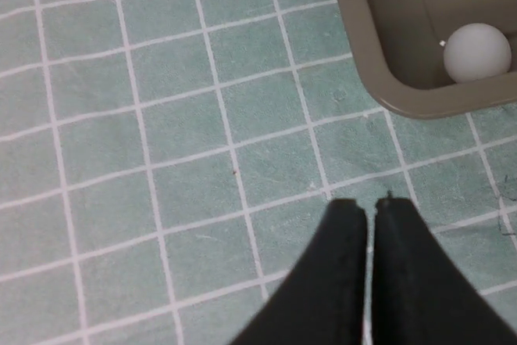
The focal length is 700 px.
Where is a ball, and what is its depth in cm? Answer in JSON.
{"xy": [475, 51], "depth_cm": 40.4}
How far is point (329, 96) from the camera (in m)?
0.426
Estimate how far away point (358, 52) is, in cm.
34.3
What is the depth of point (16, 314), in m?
0.372
